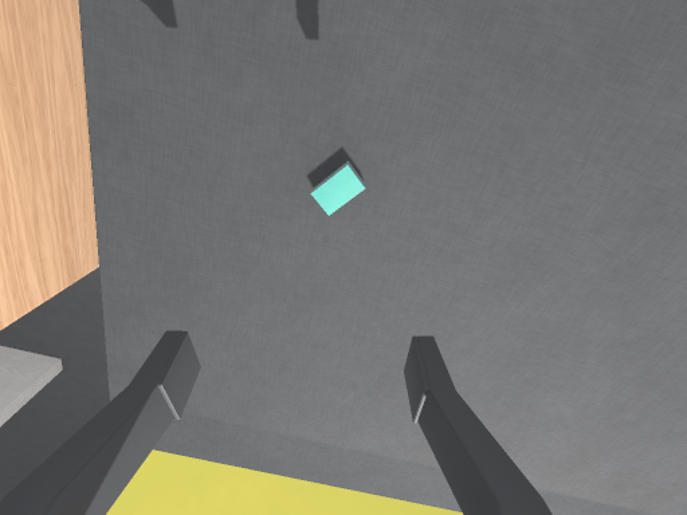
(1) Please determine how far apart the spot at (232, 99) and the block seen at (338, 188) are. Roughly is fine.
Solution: 11 cm
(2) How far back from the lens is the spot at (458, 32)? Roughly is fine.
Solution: 23 cm
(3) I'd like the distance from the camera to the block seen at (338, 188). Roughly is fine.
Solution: 26 cm
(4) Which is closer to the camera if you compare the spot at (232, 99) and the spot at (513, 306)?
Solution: The spot at (232, 99)
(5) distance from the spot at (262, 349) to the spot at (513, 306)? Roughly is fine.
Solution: 28 cm
